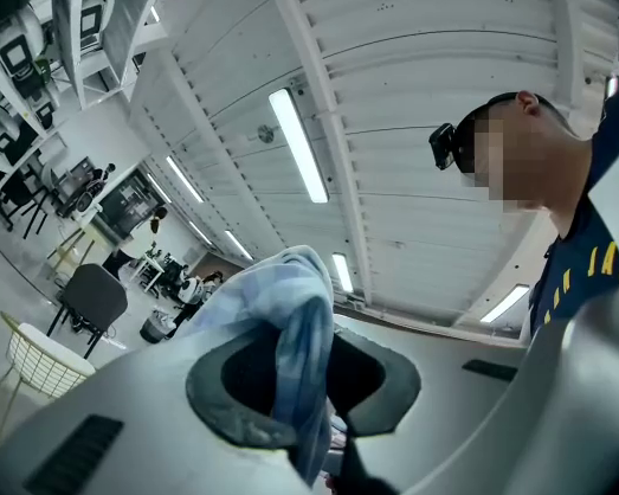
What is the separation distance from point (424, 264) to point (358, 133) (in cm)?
211.1

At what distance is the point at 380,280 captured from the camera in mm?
3406

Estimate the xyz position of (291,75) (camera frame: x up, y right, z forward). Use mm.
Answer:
(1635, -151, 1255)

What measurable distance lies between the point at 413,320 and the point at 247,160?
462.3cm

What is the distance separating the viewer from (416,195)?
1.755 meters

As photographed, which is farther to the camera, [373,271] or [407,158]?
[373,271]

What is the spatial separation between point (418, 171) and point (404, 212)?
576 millimetres

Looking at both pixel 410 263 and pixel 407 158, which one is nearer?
pixel 407 158

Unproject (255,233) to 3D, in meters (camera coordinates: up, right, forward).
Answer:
(0.344, -1.416, 4.509)

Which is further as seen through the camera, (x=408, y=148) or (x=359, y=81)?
(x=408, y=148)

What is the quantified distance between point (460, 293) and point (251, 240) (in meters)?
5.049

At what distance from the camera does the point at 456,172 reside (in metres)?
1.334

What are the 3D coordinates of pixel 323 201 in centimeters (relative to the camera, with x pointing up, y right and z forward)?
(50.3, 16.0, 193.0)

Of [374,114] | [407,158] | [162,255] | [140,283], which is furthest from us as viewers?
[162,255]

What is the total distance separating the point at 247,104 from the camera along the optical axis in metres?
1.695

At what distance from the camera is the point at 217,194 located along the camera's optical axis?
3.856 meters

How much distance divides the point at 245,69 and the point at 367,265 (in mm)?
3372

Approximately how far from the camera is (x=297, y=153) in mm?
1564

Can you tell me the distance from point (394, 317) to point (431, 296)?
1082mm

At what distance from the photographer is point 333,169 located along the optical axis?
78.38 inches

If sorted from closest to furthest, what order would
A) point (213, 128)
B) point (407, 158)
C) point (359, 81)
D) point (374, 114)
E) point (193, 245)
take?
1. point (359, 81)
2. point (374, 114)
3. point (407, 158)
4. point (213, 128)
5. point (193, 245)

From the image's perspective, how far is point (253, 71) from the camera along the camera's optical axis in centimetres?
132.9

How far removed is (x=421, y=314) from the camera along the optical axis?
12.145 feet
